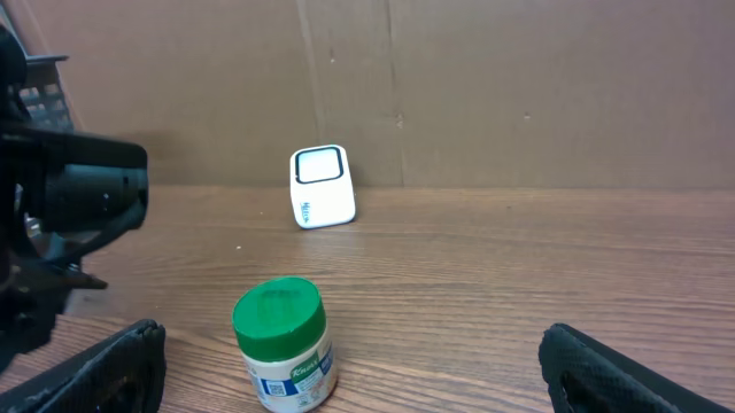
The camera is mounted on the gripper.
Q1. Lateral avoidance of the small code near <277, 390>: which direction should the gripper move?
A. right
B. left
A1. A. right

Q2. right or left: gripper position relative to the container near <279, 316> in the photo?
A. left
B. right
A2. B. right

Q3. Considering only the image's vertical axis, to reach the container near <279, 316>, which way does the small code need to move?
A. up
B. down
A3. A. up

